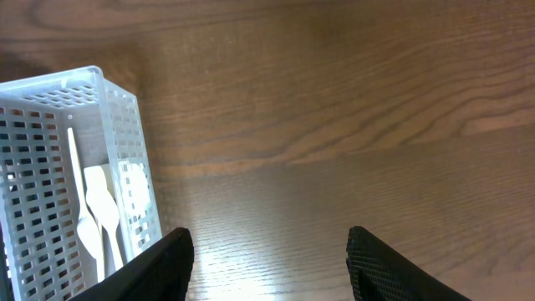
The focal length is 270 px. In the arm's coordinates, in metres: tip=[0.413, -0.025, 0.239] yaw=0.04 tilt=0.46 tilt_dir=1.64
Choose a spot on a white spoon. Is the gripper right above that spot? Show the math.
White spoon: at (101, 201)
Spot straight below the gripper: (268, 182)
Gap right in the image ≈ -0.207 m
Gap up in the image ≈ -0.024 m
Image right, in the arm's axes = (cos(yaw), sin(yaw)) = (cos(0.04), sin(0.04)) = (0.999, 0.040)
Image up, in the arm's axes = (-sin(yaw), cos(yaw)) = (-0.040, 0.999)
Move = gap right * image right + gap up * image up = -0.207 * (0.999, 0.040) + (-0.024) * (-0.040, 0.999) = (-0.206, -0.032) m
Goal = tip + move = (0.413, -0.025) + (-0.206, -0.032) = (0.207, -0.057) m
Length of the move = sqrt((-0.206)^2 + (-0.032)^2) = 0.208 m
Lined up (within 0.02 m)? 0.208 >= 0.02, so no
